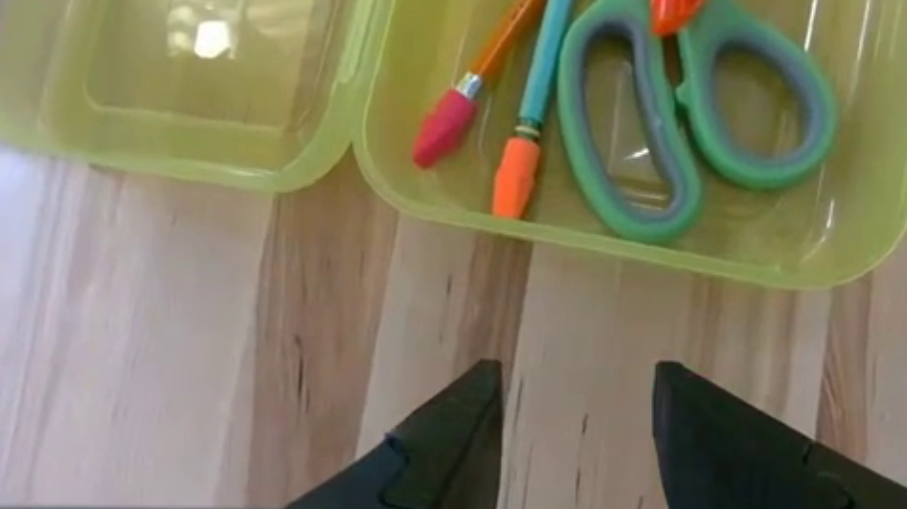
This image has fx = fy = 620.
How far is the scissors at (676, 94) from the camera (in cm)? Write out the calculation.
Real size ~ 6.9 cm
Edges: (586, 197), (748, 15)
Size in pixels = sqrt((748 - 586)**2 + (197 - 15)**2) = 244 px
Distance = focal length * real size / size in pixels = 620 * 6.9 / 244 = 17.5 cm
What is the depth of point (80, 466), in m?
0.20
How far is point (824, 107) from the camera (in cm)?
17.0
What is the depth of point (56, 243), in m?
0.21
